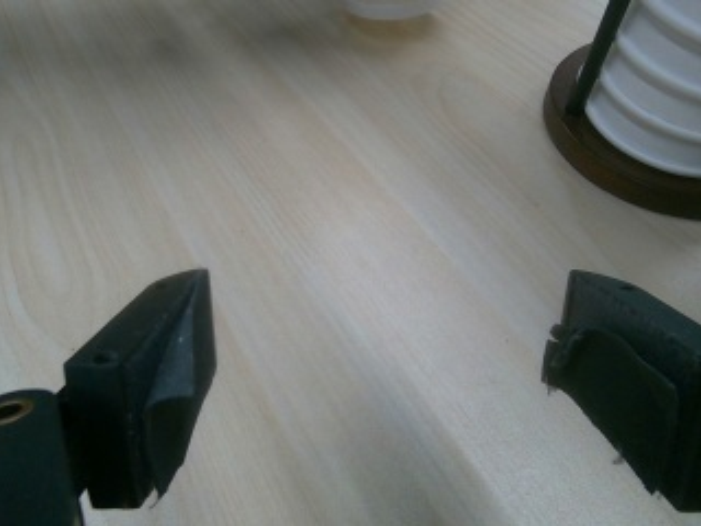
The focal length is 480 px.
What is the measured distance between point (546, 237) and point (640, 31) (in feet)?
0.247

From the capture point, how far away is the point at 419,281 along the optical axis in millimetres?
172

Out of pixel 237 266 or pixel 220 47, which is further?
pixel 220 47

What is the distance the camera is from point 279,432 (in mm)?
144

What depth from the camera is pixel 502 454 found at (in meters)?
0.139

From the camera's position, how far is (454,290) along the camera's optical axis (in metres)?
0.170

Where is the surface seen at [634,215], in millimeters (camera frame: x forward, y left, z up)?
(186, -110, 18)

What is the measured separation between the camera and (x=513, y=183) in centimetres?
19.6

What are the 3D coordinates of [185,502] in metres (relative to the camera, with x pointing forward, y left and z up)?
(0.133, 0.047, -0.068)

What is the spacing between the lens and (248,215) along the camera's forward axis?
0.190m

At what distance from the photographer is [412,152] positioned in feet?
0.680

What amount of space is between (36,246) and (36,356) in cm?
4.8

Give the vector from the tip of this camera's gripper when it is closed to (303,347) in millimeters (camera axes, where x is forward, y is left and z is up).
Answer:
(46, 22, -22)

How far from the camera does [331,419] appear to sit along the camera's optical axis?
145mm

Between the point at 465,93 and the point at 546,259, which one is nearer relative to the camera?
the point at 546,259

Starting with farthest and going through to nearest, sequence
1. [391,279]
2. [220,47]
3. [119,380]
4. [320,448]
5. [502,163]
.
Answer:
[220,47] → [502,163] → [391,279] → [320,448] → [119,380]

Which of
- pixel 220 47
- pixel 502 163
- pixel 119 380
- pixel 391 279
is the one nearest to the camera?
pixel 119 380

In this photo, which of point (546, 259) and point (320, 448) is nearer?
point (320, 448)

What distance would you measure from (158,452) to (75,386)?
0.65 inches

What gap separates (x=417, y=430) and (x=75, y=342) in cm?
11.8

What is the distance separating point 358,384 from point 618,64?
0.148 meters

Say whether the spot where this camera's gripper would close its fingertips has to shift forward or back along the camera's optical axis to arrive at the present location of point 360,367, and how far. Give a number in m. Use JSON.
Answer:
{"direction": "forward", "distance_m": 0.042}

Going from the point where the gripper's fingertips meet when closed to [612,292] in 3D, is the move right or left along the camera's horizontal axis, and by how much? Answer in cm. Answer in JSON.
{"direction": "right", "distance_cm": 4.0}

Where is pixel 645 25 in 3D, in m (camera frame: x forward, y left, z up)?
(0.159, -0.098, 0.079)

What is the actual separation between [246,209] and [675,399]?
15.7 cm

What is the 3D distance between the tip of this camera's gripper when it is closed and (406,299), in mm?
57

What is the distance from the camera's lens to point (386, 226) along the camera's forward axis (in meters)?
0.185
